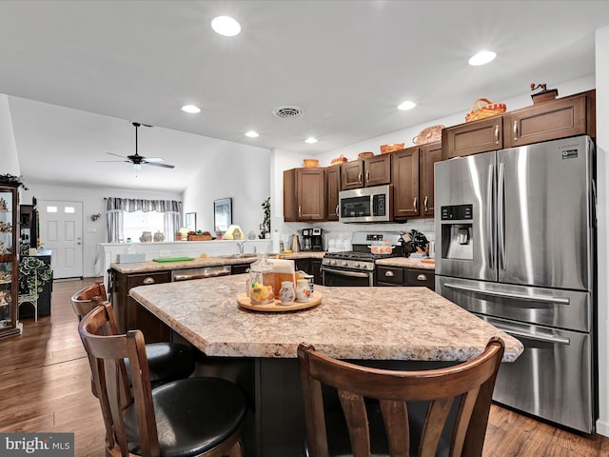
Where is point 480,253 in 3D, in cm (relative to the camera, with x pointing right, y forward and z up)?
(131, 239, -19)

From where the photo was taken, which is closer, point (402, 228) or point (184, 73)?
point (184, 73)

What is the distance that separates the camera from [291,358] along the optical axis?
1.04 metres

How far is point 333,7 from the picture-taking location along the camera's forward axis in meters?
1.77

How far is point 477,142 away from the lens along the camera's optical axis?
254 centimetres

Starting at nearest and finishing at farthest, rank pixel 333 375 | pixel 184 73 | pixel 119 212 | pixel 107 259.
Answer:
pixel 333 375 → pixel 184 73 → pixel 107 259 → pixel 119 212

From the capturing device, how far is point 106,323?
44.4 inches

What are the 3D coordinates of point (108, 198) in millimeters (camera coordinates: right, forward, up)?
(-5544, 9055, 846)

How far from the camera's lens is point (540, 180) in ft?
6.87

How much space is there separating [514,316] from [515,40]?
1.83m

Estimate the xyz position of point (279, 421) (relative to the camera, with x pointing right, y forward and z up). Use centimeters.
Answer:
(-8, 105, -63)

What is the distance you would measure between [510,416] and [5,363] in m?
4.23

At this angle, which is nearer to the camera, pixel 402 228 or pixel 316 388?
pixel 316 388

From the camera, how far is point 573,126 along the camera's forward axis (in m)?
2.08

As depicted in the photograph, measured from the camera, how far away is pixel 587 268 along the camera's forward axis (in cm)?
192

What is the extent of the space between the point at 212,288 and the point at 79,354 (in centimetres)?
235

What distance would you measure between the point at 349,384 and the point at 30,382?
3.19 metres

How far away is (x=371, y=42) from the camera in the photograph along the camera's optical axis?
212 centimetres

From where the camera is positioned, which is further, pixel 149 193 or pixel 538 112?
pixel 149 193

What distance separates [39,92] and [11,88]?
0.18 meters

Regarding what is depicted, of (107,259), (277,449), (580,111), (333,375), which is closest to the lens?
(333,375)

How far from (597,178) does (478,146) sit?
778mm

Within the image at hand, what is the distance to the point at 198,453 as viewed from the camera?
899 millimetres
